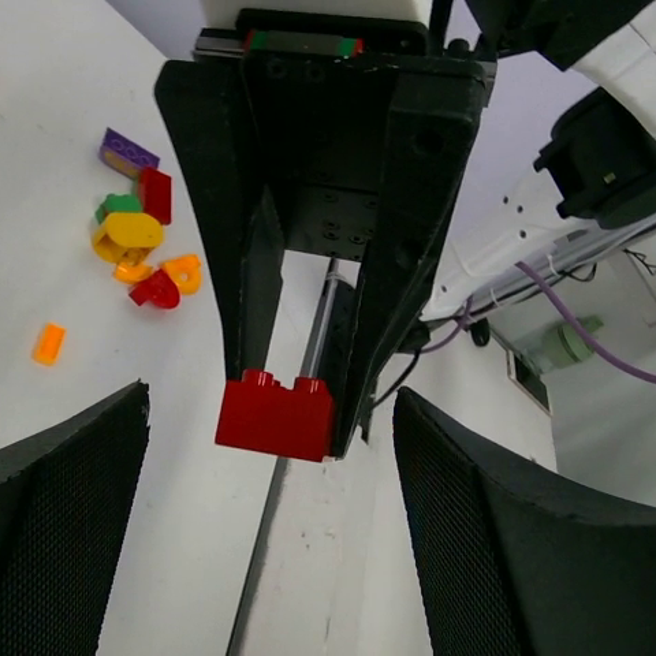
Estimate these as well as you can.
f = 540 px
In the camera view, does sliding the purple brick @ <129, 157> toward the red lego @ <274, 420> mean moving it right or left? Return JSON.
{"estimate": "right"}
With equal real widths, which would appear narrower in the image: the red lego @ <274, 420> or the purple brick @ <129, 157>? Return JSON.
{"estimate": "the purple brick"}
To get the purple brick @ <129, 157> sliding away from the red lego @ <274, 420>, which side of it do I hit, left or right, camera view? Return JSON.
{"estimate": "right"}
If you pan a magnifier upward starting at the photo's bottom edge, which of the red lego @ <274, 420> or the purple brick @ <129, 157> does it pass over first? Return JSON.
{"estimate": "the red lego"}
